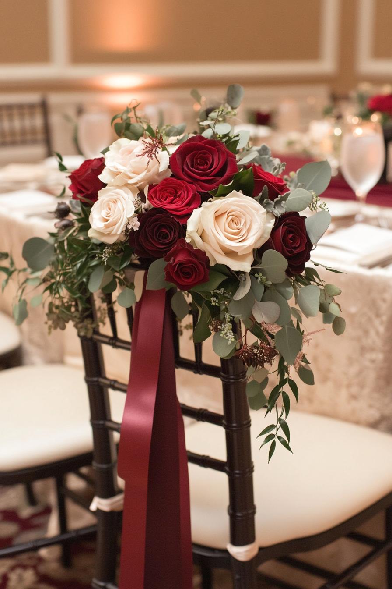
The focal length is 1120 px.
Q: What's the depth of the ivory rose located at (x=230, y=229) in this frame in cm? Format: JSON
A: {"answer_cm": 153}
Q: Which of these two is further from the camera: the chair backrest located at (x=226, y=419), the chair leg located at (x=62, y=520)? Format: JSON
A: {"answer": "chair leg"}
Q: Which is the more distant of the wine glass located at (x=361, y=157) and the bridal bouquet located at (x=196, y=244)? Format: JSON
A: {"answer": "wine glass"}
